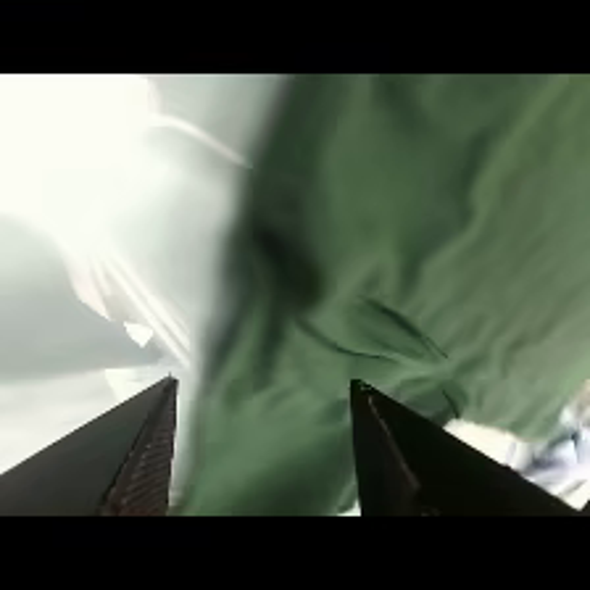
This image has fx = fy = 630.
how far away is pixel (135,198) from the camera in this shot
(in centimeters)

Its depth is about 14.0 centimeters.

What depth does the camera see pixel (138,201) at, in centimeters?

14.2 centimeters, roughly.

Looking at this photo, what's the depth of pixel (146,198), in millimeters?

142 millimeters from the camera.

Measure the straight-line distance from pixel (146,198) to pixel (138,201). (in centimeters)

Roughly 0.2 centimeters.

